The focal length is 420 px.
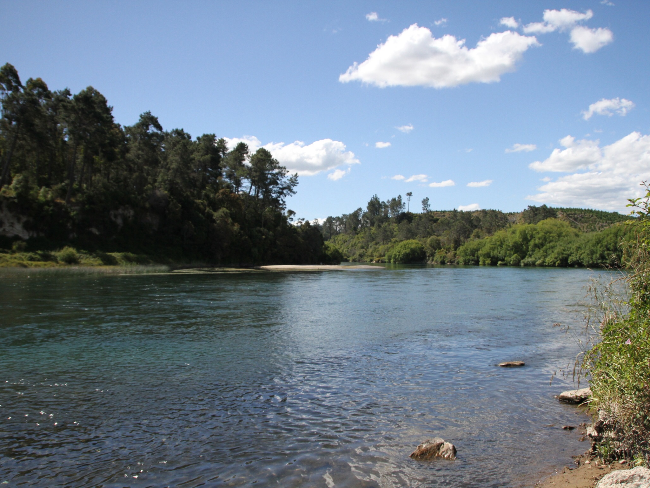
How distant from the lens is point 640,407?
7046mm

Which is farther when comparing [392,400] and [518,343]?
[518,343]

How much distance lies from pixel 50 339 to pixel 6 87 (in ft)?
227

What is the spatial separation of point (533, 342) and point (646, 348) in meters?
13.9

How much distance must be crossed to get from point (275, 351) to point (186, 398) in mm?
6129

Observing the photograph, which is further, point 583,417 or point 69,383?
point 69,383

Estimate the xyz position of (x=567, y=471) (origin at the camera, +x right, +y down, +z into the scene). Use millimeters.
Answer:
(4531, 4257, 7798)

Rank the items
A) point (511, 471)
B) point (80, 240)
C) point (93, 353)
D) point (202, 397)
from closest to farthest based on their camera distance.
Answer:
1. point (511, 471)
2. point (202, 397)
3. point (93, 353)
4. point (80, 240)

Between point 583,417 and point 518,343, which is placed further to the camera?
point 518,343

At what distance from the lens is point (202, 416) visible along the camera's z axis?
10734mm

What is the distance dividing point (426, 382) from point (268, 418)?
5557 mm

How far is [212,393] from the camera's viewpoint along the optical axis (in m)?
12.5

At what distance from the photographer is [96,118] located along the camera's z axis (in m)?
72.3

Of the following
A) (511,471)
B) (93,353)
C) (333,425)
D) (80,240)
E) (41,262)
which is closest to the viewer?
(511,471)

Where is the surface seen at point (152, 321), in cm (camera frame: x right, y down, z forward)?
(-1003, 448, 2478)

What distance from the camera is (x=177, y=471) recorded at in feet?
26.3

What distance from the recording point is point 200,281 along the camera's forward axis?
54524mm

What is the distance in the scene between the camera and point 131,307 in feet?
98.4

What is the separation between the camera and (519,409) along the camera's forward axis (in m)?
11.3

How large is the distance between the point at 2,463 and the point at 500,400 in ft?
38.9

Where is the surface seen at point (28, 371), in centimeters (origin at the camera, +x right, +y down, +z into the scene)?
(-995, 428, 1439)

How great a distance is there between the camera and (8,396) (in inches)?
474

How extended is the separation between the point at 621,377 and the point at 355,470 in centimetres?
528
